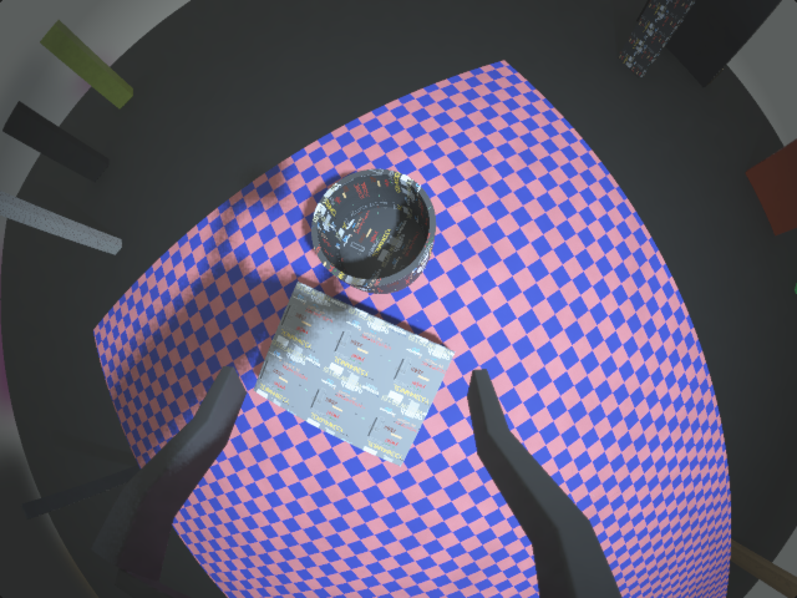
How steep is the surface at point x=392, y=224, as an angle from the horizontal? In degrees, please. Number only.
0

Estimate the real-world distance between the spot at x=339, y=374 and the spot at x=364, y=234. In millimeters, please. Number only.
132

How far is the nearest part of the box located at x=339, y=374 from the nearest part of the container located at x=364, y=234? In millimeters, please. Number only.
15

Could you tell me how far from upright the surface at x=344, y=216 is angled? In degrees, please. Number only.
4

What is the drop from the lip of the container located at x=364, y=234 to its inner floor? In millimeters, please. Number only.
60

